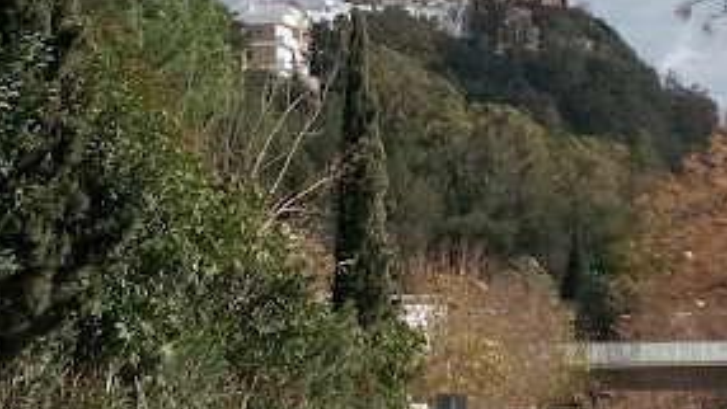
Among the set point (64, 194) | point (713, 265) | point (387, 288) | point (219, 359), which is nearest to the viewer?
point (64, 194)

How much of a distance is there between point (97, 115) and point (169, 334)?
3.81 meters

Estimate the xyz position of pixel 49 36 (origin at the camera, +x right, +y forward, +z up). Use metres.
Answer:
(-3.55, 22.93, 1.90)

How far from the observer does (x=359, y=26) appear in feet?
146

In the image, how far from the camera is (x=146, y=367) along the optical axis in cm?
2668

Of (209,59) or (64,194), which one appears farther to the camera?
(209,59)

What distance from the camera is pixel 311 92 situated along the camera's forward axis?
191 feet

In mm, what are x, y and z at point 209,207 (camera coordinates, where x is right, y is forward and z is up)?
(-2101, 27859, -35)

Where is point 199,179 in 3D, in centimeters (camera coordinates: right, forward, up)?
(-223, 2777, 35)

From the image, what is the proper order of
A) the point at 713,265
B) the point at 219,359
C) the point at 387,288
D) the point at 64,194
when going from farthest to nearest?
the point at 713,265 > the point at 387,288 > the point at 219,359 > the point at 64,194

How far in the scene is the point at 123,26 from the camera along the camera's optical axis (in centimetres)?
3889

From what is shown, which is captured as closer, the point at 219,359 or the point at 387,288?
the point at 219,359

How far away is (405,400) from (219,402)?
1347 cm

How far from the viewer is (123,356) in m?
25.2

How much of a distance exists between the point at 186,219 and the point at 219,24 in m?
43.3

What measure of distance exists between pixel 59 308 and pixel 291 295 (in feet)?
39.4

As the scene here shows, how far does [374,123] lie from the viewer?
44694 millimetres

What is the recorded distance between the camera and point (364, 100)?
146 ft

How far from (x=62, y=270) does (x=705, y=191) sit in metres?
37.3

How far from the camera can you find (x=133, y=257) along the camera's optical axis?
25021 mm

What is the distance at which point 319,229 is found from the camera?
71.2 meters

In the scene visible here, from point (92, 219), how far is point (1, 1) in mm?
2706
